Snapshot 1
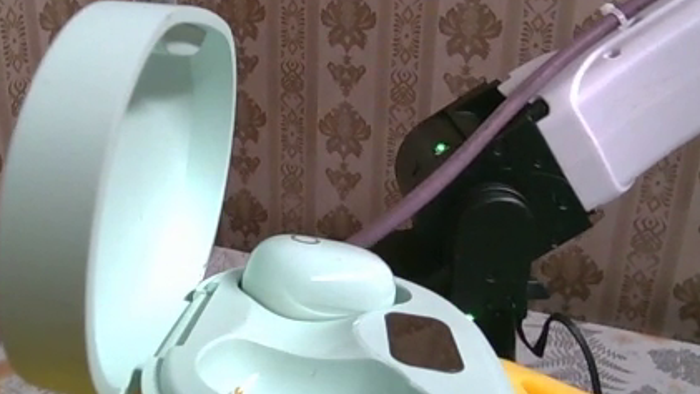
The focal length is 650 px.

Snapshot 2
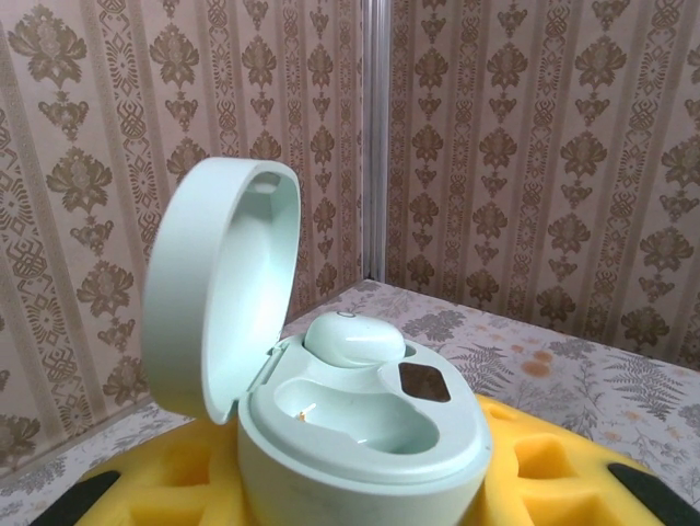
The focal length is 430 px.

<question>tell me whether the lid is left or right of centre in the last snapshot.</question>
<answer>left</answer>
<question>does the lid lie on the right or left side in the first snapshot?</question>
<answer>left</answer>
